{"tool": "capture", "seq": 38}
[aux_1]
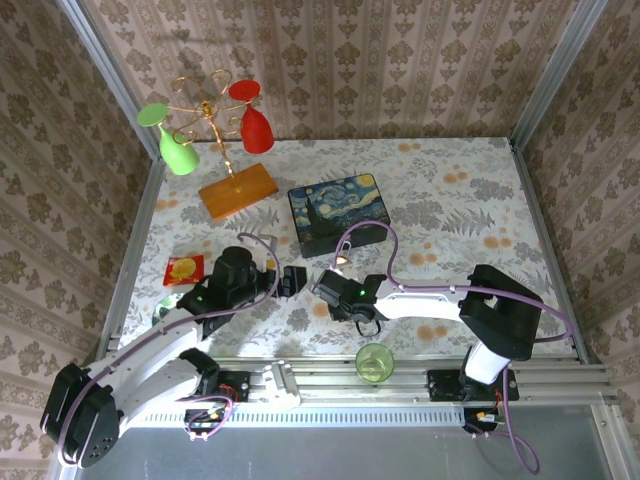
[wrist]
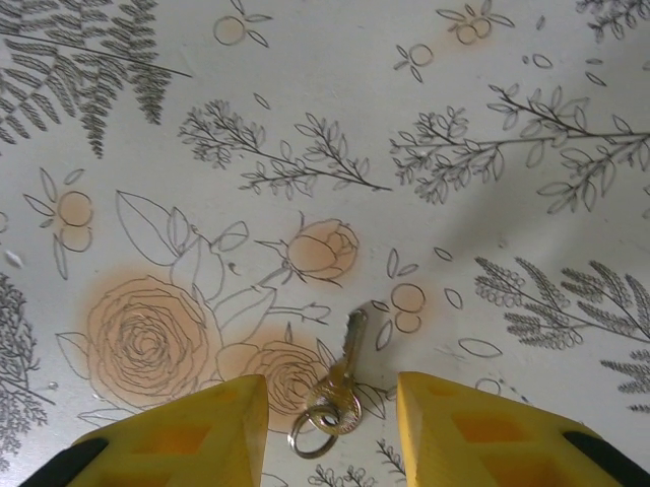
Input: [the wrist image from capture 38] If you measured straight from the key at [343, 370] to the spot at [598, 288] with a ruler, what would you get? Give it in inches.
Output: Roughly 2.8 inches
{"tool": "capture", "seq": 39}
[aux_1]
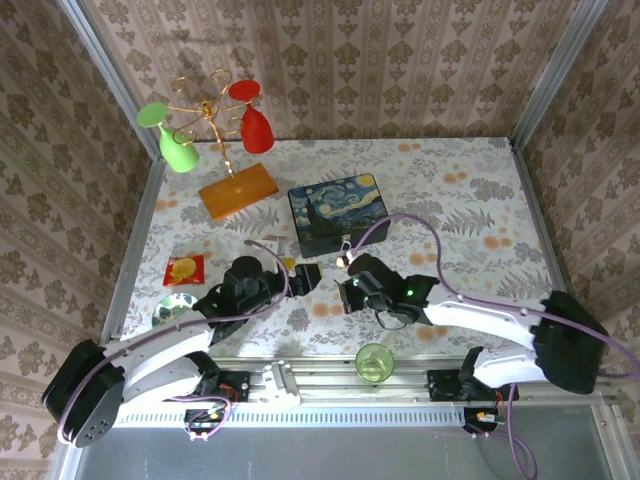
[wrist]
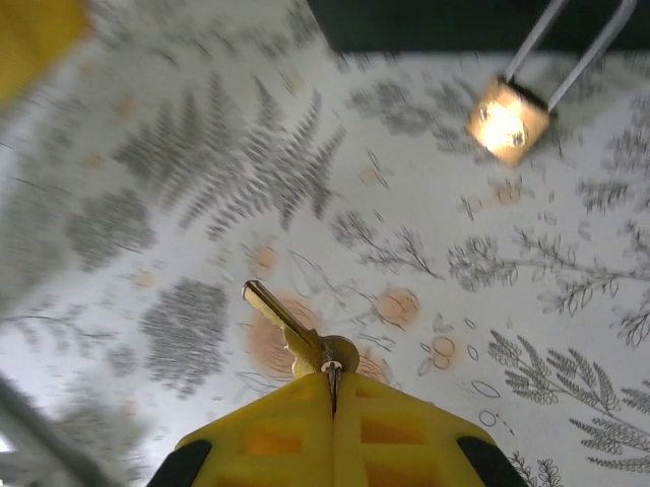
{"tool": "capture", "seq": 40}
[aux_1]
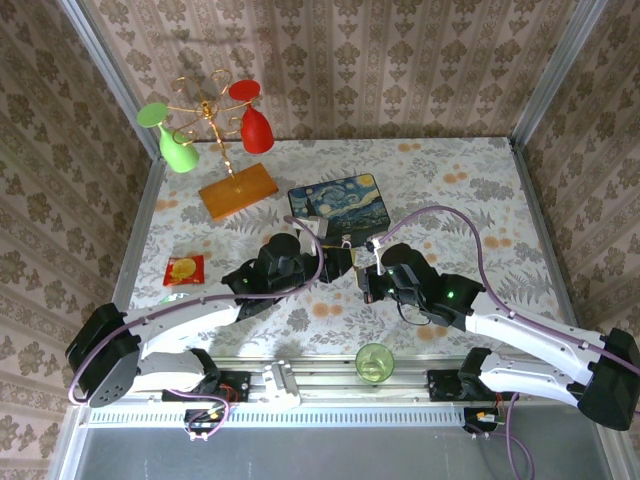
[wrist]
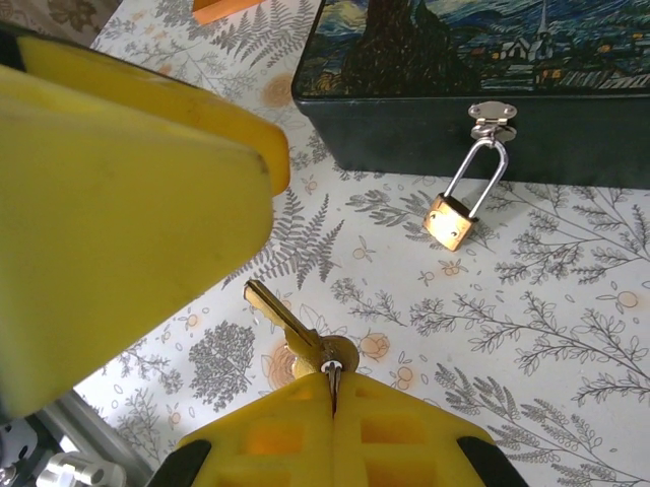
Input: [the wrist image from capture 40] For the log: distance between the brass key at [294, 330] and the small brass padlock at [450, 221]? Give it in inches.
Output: Roughly 6.7 inches
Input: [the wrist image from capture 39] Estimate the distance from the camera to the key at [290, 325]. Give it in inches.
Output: Roughly 4.2 inches
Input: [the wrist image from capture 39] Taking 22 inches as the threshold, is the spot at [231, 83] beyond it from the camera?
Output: No
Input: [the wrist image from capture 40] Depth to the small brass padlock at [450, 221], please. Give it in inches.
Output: Roughly 9.8 inches
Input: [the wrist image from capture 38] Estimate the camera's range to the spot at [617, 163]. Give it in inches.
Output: Roughly 3.9 inches
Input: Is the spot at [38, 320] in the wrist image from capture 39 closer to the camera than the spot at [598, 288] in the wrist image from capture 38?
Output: No
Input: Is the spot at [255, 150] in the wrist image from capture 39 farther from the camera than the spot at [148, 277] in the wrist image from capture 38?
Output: Yes
